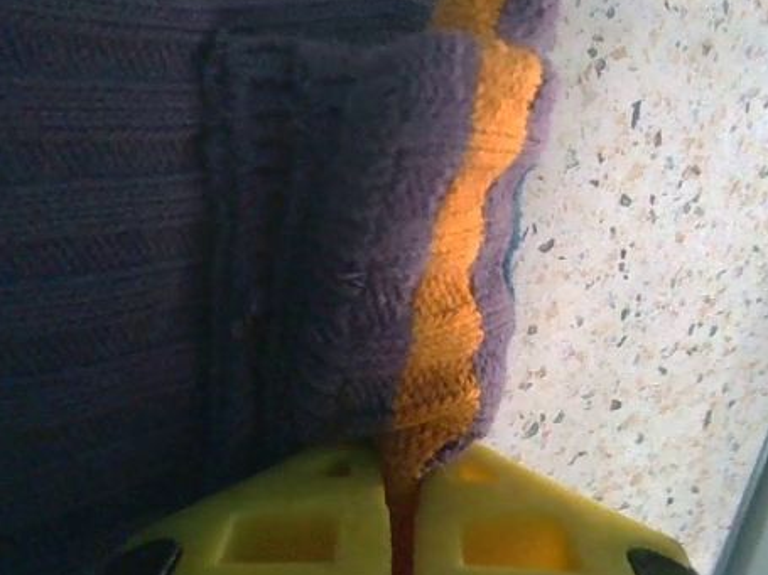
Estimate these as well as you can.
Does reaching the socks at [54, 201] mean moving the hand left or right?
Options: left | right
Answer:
left
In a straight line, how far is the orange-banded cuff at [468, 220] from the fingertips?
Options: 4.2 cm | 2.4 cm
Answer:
4.2 cm
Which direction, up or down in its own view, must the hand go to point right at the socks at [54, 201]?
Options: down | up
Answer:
up
